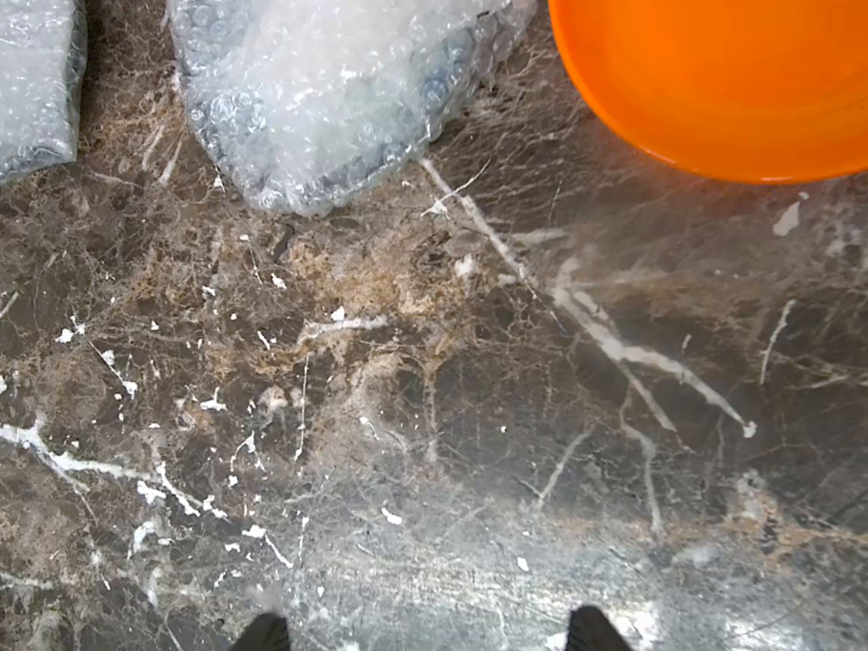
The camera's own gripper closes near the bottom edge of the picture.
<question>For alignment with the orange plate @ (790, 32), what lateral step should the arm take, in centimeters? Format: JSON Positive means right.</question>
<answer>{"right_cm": 12.1}</answer>
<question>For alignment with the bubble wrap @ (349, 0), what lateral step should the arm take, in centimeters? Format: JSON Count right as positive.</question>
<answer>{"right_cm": -3.0}</answer>
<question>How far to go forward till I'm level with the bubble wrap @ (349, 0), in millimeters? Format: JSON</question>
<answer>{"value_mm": 163}</answer>
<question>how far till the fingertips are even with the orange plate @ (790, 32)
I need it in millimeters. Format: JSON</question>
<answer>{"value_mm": 138}</answer>
